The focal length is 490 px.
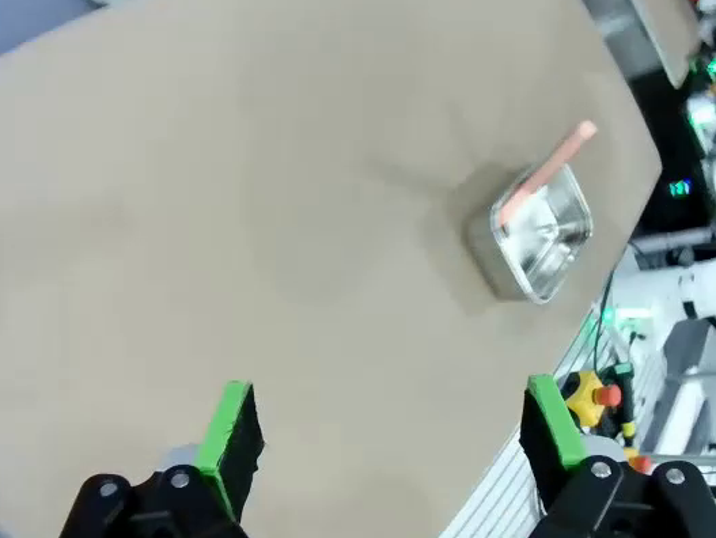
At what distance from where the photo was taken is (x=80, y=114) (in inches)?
13.07

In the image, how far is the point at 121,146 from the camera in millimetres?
349

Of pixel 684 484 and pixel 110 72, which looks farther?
pixel 110 72

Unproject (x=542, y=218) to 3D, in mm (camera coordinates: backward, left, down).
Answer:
(-619, -244, -67)

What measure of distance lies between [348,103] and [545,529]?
0.45 m

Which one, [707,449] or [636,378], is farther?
[707,449]

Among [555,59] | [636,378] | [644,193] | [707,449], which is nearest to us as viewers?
[555,59]

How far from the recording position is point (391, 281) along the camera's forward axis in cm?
47.2

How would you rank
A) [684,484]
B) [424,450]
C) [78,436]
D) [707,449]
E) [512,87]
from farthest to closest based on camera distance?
1. [707,449]
2. [512,87]
3. [424,450]
4. [78,436]
5. [684,484]

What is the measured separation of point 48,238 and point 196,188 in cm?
12.6

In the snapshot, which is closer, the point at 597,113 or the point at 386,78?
the point at 386,78

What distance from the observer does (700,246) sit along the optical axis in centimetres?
199.6

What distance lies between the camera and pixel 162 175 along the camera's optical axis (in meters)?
0.37

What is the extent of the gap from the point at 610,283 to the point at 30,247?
1.01 metres

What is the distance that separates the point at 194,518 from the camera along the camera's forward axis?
3.34 inches

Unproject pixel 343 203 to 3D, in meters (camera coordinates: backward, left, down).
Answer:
(-0.455, 0.014, -0.061)

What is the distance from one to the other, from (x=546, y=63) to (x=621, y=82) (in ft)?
0.98

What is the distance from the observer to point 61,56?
32.5 centimetres

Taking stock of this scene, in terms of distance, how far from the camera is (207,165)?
0.39 metres

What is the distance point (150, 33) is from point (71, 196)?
16.0 cm

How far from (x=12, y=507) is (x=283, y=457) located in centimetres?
22.4

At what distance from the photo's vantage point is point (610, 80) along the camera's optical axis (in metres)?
0.84

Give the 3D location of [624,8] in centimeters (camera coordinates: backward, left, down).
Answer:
(-154.2, -103.1, -101.7)
